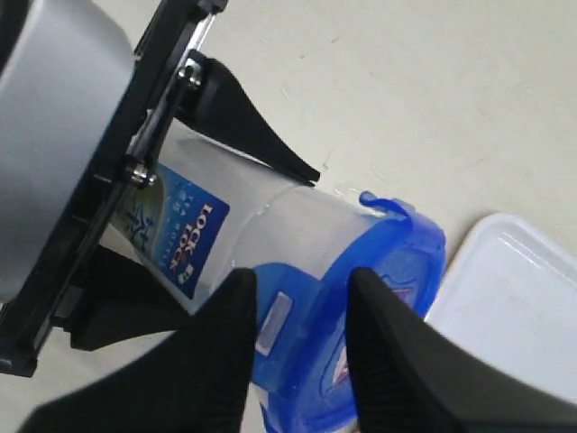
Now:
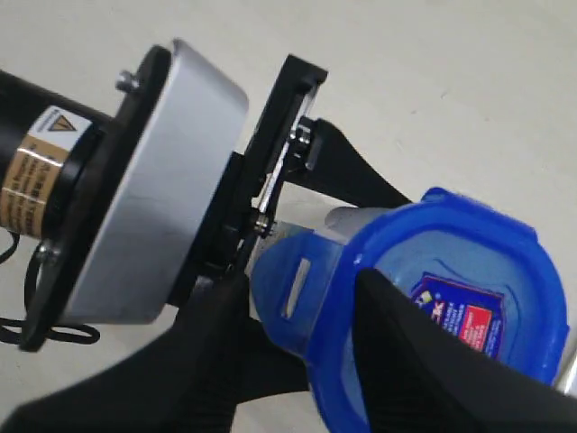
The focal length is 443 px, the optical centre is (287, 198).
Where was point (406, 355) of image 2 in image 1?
on the gripper
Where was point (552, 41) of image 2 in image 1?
out of view
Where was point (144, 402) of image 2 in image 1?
on the gripper
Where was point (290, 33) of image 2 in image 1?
out of view
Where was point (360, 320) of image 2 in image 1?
on the gripper
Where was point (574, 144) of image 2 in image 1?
[463, 90]
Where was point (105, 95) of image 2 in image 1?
out of view
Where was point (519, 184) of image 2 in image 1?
[412, 127]
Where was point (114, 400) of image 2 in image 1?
on the gripper
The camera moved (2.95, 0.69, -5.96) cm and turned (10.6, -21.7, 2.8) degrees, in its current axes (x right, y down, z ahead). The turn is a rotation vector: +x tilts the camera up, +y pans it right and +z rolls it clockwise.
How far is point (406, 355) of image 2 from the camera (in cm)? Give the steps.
In image 1: it moves with the camera, so can't triangulate
Estimated depth ≈ 7.6 cm
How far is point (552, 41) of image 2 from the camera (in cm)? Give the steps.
In image 1: out of view, so can't triangulate
Estimated depth ≈ 33.9 cm
